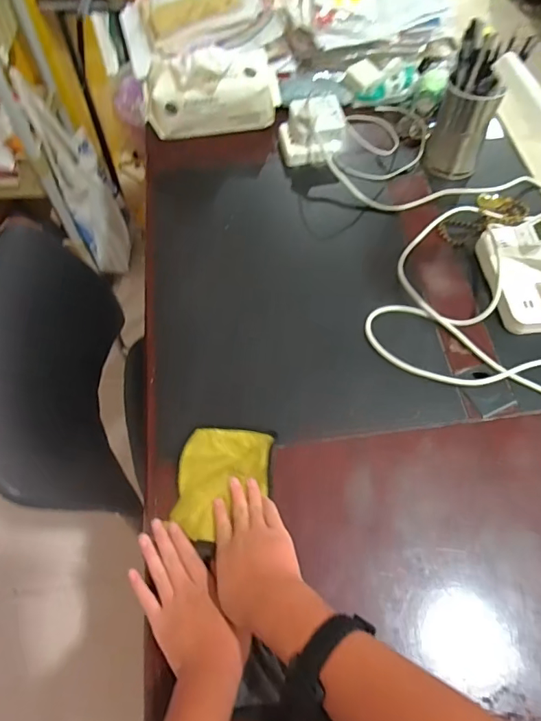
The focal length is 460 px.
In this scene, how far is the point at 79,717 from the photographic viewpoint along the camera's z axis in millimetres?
1092

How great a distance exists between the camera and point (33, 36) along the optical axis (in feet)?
3.831

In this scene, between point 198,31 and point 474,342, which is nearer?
point 474,342

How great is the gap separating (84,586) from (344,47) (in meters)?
1.381

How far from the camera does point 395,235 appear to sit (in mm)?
774

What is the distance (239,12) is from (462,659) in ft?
3.560

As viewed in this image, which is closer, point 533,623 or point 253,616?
point 253,616

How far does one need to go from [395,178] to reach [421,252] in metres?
0.161

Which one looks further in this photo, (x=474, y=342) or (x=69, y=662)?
(x=69, y=662)

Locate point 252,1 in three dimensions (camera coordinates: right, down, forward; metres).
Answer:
(-0.033, -0.685, 0.882)

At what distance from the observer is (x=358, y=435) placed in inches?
23.53

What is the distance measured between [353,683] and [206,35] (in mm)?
1029

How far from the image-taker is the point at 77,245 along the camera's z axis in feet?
4.589

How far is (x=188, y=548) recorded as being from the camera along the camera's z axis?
526 millimetres

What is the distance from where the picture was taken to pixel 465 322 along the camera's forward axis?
26.26 inches

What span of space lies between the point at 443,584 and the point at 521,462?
0.180m

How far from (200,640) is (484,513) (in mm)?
352

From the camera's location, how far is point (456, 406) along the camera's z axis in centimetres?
61.9

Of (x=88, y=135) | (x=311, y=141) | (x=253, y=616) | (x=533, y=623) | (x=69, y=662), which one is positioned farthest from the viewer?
(x=88, y=135)

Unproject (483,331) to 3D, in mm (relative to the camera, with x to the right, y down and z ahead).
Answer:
(308, -42, 669)

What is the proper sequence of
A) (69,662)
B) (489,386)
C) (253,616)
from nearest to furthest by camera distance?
(253,616) < (489,386) < (69,662)

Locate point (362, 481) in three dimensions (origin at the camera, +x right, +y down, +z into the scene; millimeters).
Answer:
(113, 149, 568)

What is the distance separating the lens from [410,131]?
88.0cm
